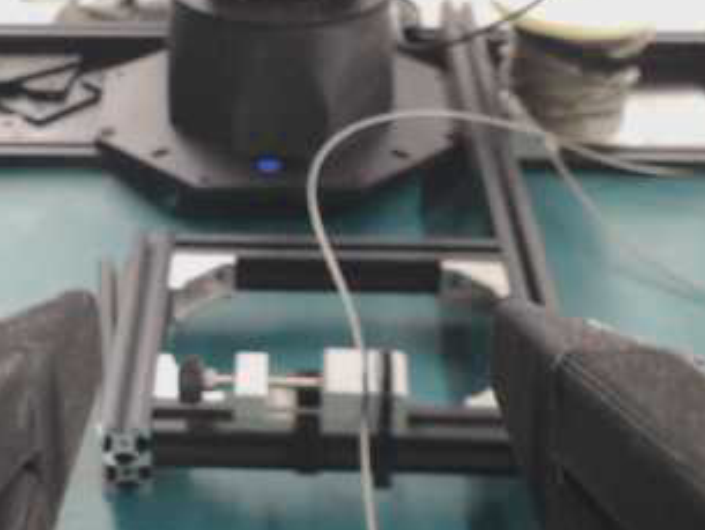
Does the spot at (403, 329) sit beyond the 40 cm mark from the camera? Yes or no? Yes.
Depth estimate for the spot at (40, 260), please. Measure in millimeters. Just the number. 720
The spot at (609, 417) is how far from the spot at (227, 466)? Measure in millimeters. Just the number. 452
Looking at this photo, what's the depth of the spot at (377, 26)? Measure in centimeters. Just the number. 77.9
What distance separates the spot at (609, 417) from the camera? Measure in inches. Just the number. 4.8
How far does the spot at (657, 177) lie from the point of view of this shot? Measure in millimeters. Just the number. 828
